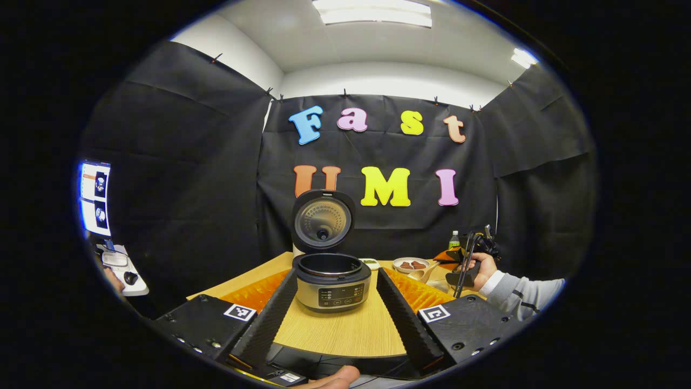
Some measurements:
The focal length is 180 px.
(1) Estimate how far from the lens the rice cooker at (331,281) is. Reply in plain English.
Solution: Looks like 365 millimetres.
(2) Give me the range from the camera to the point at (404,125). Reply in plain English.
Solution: 1151 millimetres from the camera.
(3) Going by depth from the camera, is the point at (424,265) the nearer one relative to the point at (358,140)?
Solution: yep
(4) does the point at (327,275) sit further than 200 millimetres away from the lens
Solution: yep
